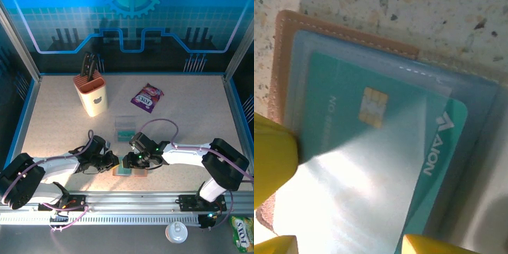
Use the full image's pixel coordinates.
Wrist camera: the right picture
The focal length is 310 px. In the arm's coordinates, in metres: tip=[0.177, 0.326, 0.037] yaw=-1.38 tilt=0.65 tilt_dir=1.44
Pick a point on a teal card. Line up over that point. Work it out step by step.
Teal card: pixel (383, 142)
Going straight down, the gripper lands at: (370, 232)
Error right in the picture ≈ 0.004 m
Error up in the picture ≈ 0.033 m
Picture right, in the arm's axes = (cos(yaw), sin(yaw)) = (cos(-1.38), sin(-1.38)) = (0.190, -0.982)
Picture up, in the arm's axes = (-sin(yaw), cos(yaw)) = (0.982, 0.190)
Move = error right · picture right + error up · picture up = 0.004 · (0.190, -0.982) + 0.033 · (0.982, 0.190) = (0.033, 0.002) m
Goal = tip + move = (0.177, 0.326) + (0.033, 0.002) = (0.210, 0.328) m
Length of the move = √(0.033² + 0.002²) = 0.033 m
Already lined up (within 0.02 m)? 0.033 ≥ 0.02, so no
